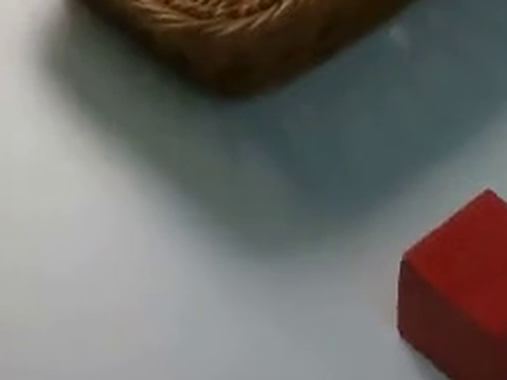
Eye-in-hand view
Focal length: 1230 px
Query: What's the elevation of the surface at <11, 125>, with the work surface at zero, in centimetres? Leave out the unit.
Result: 0
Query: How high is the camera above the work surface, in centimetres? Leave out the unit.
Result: 41
